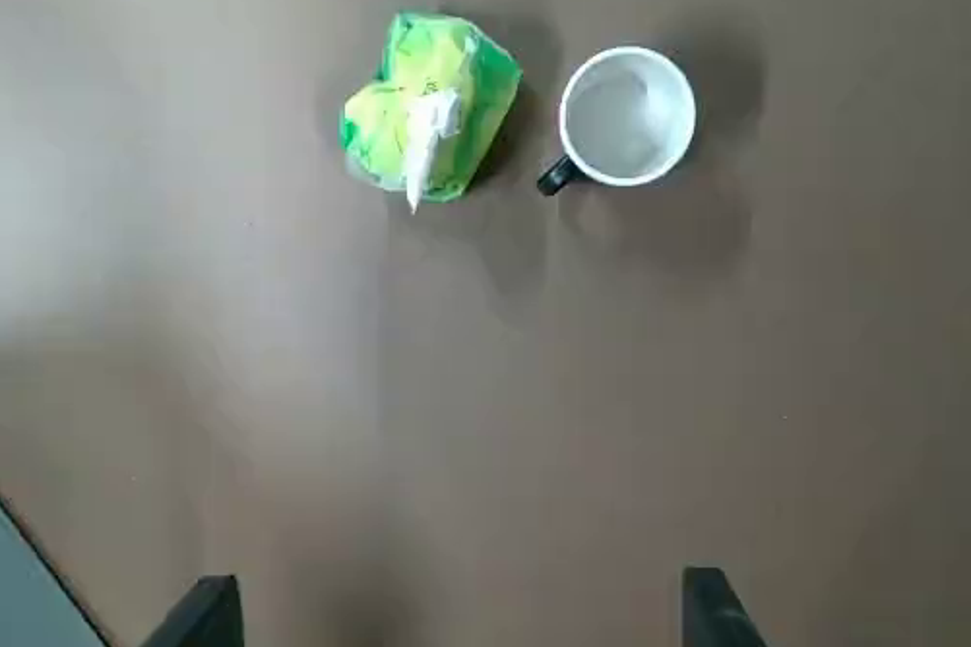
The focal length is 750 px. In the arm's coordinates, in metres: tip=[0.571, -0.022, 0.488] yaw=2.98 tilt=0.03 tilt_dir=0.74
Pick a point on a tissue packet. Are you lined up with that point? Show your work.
Tissue packet: at (419, 128)
Where the gripper would land: (514, 298)
Error right in the image: about -0.063 m
Error up in the image: about 0.132 m
Image right, in the arm's axes = (cos(yaw), sin(yaw)) = (cos(2.98), sin(2.98)) = (-0.987, 0.161)
Image up, in the arm's axes = (-sin(yaw), cos(yaw)) = (-0.161, -0.987)
Move = error right * image right + error up * image up = -0.063 * (-0.987, 0.161) + 0.132 * (-0.161, -0.987) = (0.041, -0.140) m
Target = tip + move = (0.571, -0.022) + (0.041, -0.140) = (0.612, -0.162) m
Length of the move = sqrt(0.041^2 + (-0.140)^2) = 0.146 m
Lined up (within 0.02 m)? 0.146 >= 0.02, so no
